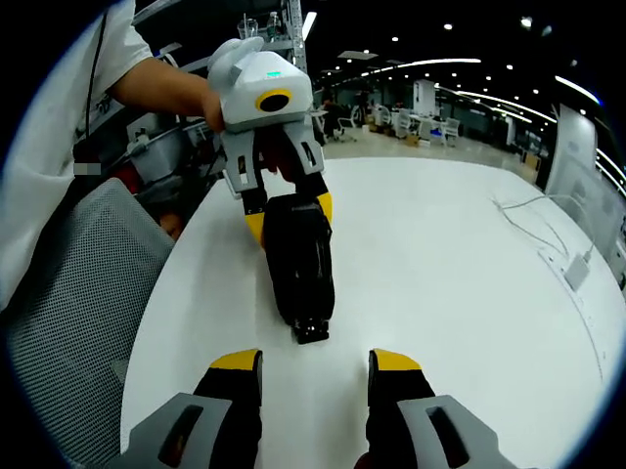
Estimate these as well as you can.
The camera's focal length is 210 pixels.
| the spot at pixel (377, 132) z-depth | 4.094 m |
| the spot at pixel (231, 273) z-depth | 0.205 m |
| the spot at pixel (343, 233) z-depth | 0.245 m |
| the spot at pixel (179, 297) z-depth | 0.180 m |
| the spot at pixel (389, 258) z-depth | 0.209 m |
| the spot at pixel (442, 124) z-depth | 3.197 m |
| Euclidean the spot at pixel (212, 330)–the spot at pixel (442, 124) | 4.927 m |
